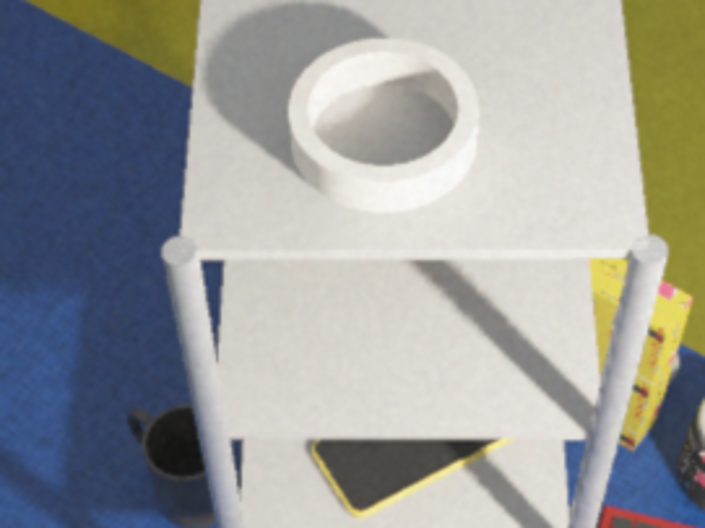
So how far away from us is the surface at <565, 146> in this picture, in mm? Looks like 800 mm.
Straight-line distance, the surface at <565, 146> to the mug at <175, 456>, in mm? It's about 612 mm.
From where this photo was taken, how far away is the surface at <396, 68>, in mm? Somewhere near 817 mm.
